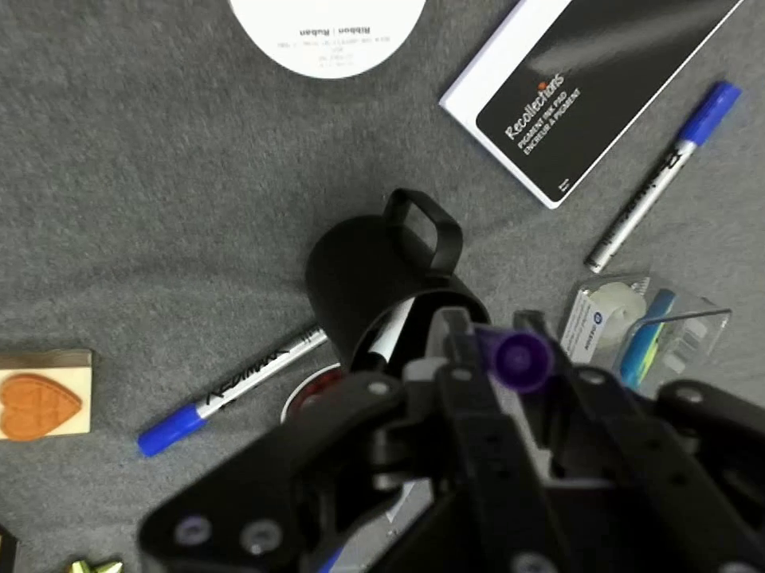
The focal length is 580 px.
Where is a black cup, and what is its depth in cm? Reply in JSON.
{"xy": [376, 269], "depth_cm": 31.7}
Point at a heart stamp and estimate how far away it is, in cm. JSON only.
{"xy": [39, 403], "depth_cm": 34.2}
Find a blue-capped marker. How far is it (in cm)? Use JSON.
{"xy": [723, 96], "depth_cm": 42.4}
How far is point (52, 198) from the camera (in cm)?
30.4
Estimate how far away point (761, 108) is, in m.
0.46
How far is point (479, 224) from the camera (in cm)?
41.9
